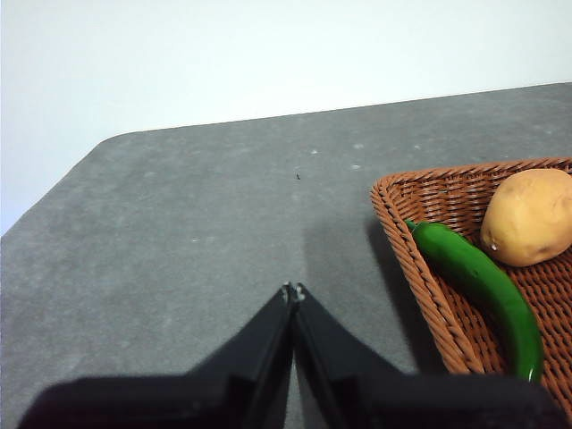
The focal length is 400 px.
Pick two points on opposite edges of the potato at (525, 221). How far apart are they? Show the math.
Physical span: about 7.4 cm
Endpoints: (525, 170), (525, 265)
Apparent span = 265 - 170 = 95 px
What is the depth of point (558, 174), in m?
0.303
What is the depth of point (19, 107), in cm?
71.9
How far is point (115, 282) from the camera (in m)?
0.365
